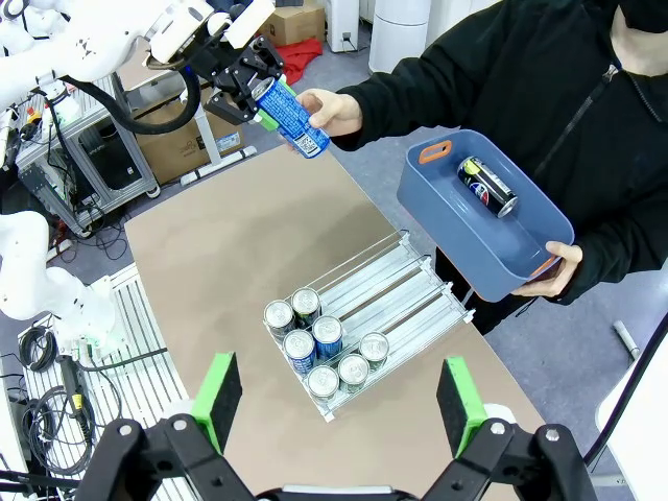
the surface at x=619, y=106 compared to the surface at x=229, y=146, nearer: the surface at x=619, y=106
depth at the surface at x=597, y=238: 51.5 centimeters
closest between the surface at x=449, y=231 and the surface at x=252, y=449: the surface at x=449, y=231
proximity winner the surface at x=415, y=350 vs the surface at x=419, y=209: the surface at x=419, y=209
direct distance the surface at x=252, y=449–the surface at x=449, y=231: 54.2 centimeters
